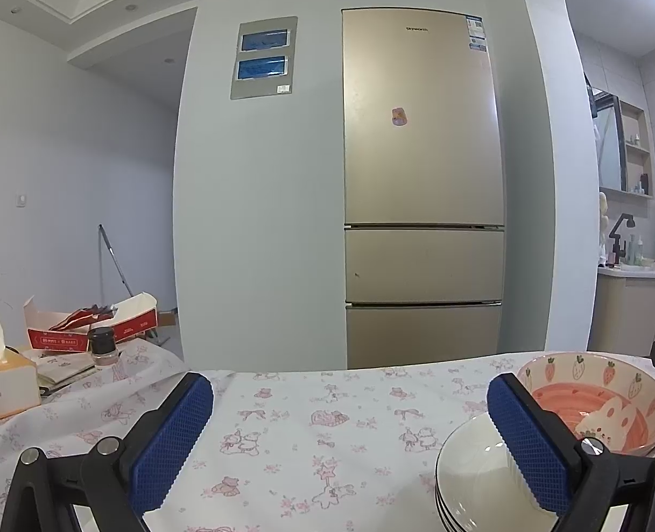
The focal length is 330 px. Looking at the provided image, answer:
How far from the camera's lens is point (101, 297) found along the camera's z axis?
93.34 inches

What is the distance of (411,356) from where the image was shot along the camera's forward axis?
102.5 cm

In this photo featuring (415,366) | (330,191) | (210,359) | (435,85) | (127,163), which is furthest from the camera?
(127,163)

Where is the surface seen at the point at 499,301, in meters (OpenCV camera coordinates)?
(0.567, 0.115, 0.985)

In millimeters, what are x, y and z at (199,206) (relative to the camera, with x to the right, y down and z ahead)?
(-652, -306, 1584)

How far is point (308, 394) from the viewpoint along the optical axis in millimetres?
426

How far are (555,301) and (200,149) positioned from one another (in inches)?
69.32

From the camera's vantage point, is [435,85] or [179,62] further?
[179,62]

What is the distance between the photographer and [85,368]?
34.2 cm

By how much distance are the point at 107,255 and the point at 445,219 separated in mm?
2739

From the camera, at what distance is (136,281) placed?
9.316ft

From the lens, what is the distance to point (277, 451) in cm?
29.6

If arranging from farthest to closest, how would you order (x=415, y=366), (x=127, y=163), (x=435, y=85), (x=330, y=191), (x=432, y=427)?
1. (x=127, y=163)
2. (x=330, y=191)
3. (x=435, y=85)
4. (x=415, y=366)
5. (x=432, y=427)

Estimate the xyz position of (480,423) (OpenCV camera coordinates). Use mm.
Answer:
(133, 137, 244)

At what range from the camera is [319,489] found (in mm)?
240

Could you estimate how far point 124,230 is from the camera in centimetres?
266.9

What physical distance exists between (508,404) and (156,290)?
359.1 centimetres

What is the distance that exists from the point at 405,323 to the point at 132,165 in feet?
9.80

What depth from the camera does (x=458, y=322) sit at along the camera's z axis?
1.00 meters

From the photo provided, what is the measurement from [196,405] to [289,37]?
1.84 metres

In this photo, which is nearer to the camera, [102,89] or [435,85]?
[435,85]

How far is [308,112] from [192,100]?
655 millimetres

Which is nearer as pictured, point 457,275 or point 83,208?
point 457,275
